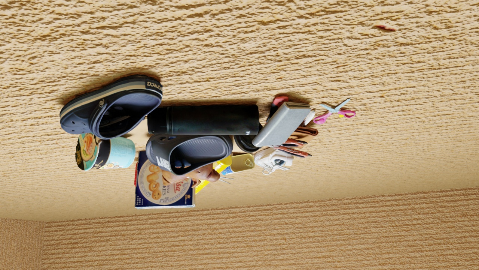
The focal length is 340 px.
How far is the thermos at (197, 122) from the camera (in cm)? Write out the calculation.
Opposite edges: (147, 119), (259, 119)
Actual span across the line of sight ≈ 25.4 cm
Span in the image = 259 - 147 = 112 px
Distance from the camera = focal length * actual span / span in the image = 340 * 25.4 / 112 = 77.1 cm
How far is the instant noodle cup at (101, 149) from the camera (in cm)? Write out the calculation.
Opposite edges: (75, 152), (135, 152)
Actual span across the line of sight ≈ 15.5 cm
Span in the image = 135 - 75 = 60 px
Distance from the camera = focal length * actual span / span in the image = 340 * 15.5 / 60 = 87.8 cm
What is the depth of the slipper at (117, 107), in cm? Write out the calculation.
Opposite edges: (62, 128), (162, 86)
Actual span across the line of sight ≈ 21.5 cm
Span in the image = sqrt((162 - 62)^2 + (128 - 86)^2) = 108 px
Distance from the camera = focal length * actual span / span in the image = 340 * 21.5 / 108 = 67.7 cm
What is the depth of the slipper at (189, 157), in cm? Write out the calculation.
Opposite edges: (145, 152), (231, 153)
Actual span across the line of sight ≈ 21.6 cm
Span in the image = sqrt((231 - 145)^2 + (153 - 152)^2) = 86 px
Distance from the camera = focal length * actual span / span in the image = 340 * 21.6 / 86 = 85.4 cm
